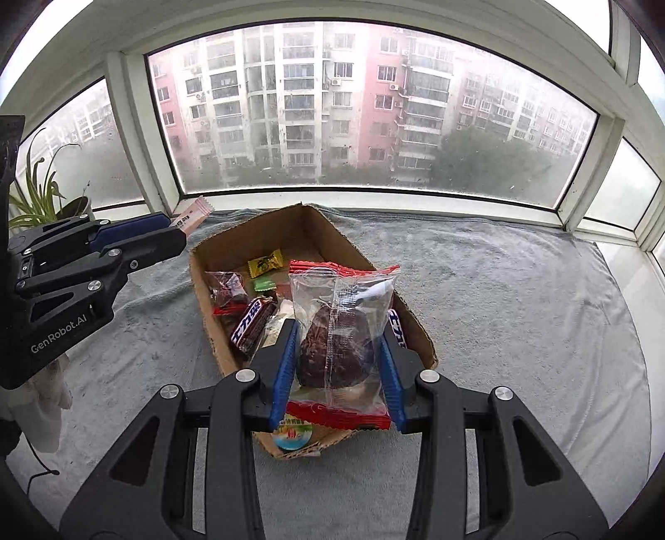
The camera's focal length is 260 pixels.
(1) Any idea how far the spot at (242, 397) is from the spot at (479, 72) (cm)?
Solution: ~44.3 cm
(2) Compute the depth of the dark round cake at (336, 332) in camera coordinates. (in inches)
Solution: ~3.8 in
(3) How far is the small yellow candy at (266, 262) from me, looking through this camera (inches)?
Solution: ~12.6 in
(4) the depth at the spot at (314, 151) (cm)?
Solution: ~37.1 cm
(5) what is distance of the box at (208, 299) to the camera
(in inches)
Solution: ~10.1 in
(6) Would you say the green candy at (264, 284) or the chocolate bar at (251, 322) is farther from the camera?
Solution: the green candy
